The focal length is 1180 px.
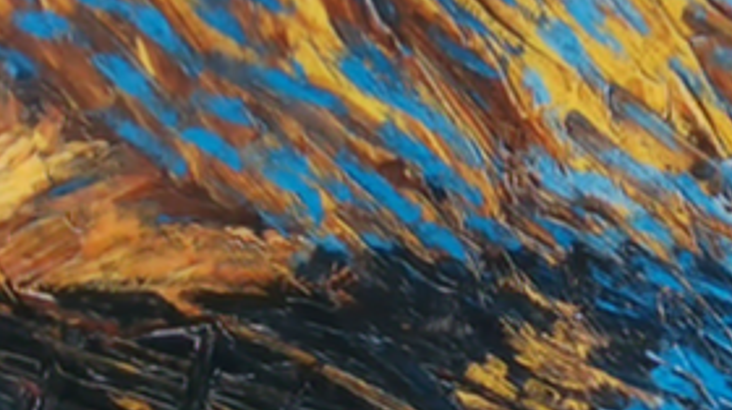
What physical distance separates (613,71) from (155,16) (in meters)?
0.174

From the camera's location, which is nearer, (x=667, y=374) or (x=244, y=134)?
(x=667, y=374)

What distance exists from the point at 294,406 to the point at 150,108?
125mm

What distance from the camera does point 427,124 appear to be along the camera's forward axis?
455 millimetres

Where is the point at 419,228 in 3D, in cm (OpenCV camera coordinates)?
(2.0, 0.9, 45.1)

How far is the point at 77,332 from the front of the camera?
1.520 ft

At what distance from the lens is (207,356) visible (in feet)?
1.499

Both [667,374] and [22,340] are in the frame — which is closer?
[667,374]

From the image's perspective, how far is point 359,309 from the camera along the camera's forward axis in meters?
0.451

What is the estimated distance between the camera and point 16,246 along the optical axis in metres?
0.470

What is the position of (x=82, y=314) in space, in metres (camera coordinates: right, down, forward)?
(-0.105, 0.042, 0.464)

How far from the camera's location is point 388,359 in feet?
1.468

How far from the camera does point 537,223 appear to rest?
1.463 feet

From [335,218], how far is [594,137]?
10.3 cm

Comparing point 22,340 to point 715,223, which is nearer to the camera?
point 715,223

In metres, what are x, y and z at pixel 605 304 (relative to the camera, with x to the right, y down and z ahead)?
(0.090, 0.037, 0.439)

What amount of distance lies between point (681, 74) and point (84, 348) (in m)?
0.248

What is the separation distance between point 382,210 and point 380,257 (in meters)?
0.018

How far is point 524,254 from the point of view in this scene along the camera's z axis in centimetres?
44.5

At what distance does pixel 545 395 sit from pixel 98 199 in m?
0.184

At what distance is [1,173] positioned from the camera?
47.3 centimetres
